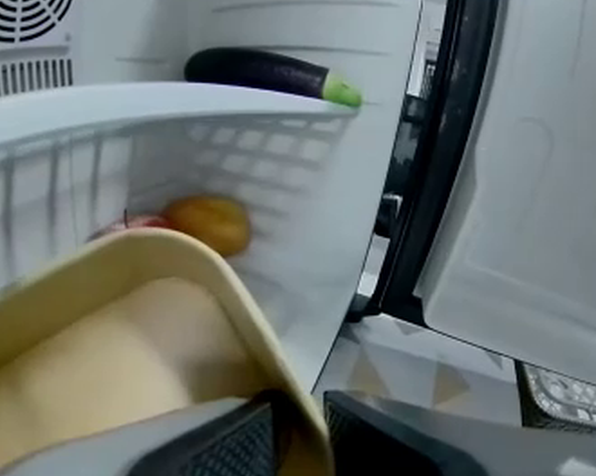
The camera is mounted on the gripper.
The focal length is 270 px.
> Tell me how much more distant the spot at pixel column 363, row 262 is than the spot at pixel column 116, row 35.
4.2 inches
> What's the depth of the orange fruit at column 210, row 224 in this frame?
10.2 inches
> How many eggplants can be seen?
One
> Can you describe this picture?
A gripper holds a pale yellow container in front of an open fridge that has an eggplant on one shelf and fruit below it.
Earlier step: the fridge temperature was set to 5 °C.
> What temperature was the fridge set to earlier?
5 °C
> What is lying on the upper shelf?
An eggplant
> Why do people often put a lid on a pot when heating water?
A lid keeps heat in, so the water boils sooner.
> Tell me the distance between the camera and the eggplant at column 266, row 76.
7.9 inches
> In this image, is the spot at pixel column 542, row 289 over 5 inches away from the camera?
yes
